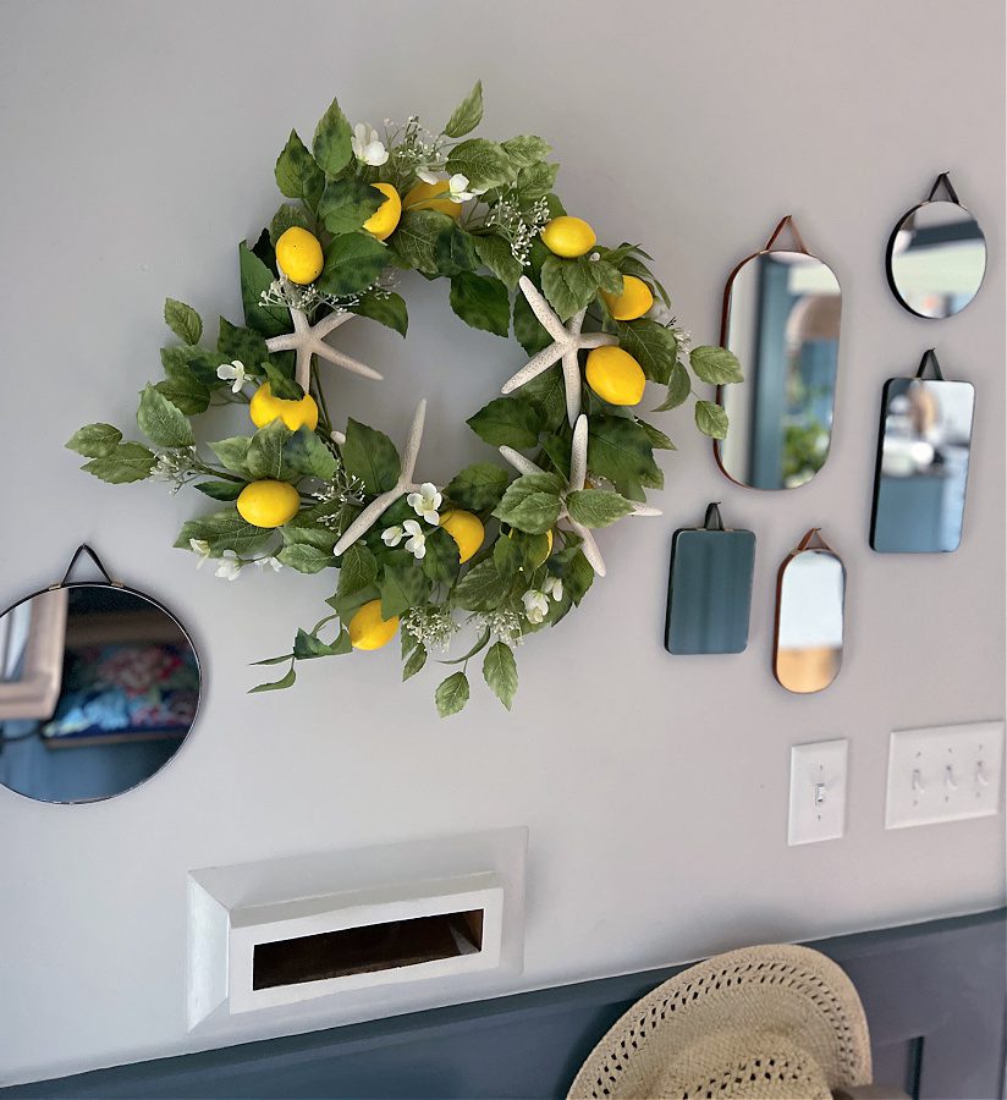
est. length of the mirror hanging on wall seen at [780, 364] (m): 0.30
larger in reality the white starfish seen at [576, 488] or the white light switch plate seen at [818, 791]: white starfish
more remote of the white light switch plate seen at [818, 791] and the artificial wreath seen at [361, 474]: white light switch plate
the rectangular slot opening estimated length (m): 0.24
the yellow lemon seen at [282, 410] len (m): 0.06
